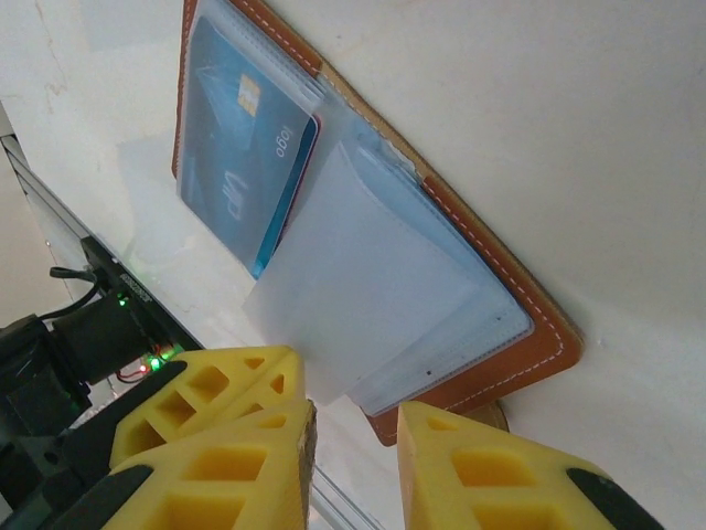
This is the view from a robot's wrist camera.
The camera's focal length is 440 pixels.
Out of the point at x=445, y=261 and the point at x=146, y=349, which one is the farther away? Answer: the point at x=146, y=349
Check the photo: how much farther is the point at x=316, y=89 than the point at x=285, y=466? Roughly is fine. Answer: about 6 centimetres
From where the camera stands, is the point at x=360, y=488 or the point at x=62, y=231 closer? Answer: the point at x=360, y=488
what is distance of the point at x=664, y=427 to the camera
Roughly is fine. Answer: about 10 centimetres
